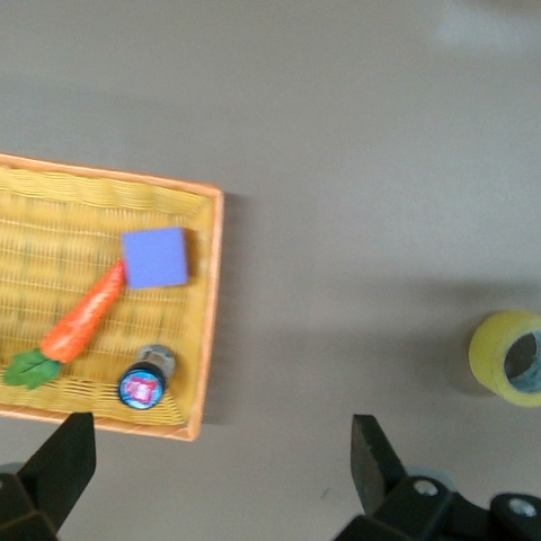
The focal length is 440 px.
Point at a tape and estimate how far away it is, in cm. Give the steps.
Position in the image: (535, 383)
Edges: (509, 402), (537, 315)
Apparent size = √((537 - 509)² + (402 - 315)²) = 91 px
Actual size ≈ 10.9 cm
Depth = focal length × actual size / apparent size = 440 × 10.9 / 91 = 52.7 cm
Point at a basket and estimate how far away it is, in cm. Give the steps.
Position in the image: (45, 241)
Edges: (26, 417), (59, 164)
Apparent size = √((59 - 26)² + (417 - 164)²) = 255 px
Actual size ≈ 27.7 cm
Depth = focal length × actual size / apparent size = 440 × 27.7 / 255 = 47.8 cm
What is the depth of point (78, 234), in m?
0.518
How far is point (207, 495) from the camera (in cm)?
56.6
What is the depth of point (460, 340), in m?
0.558
